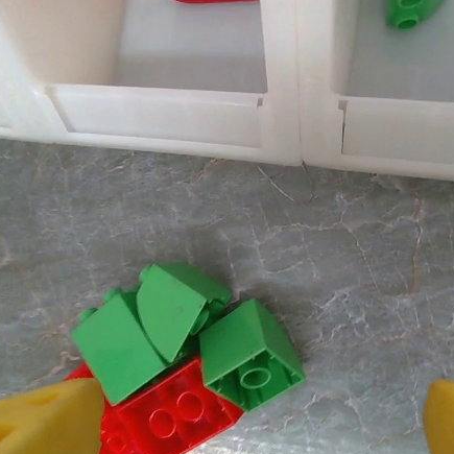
**If the camera photo were rotated 180 degrees, which side of the green brick @ (119, 354) would the green lego @ (252, 364) appear on: left or right?**
Left.

**Dragging the green brick @ (119, 354) to the left in the image: away from the centre or toward the centre?**
Away from the centre.

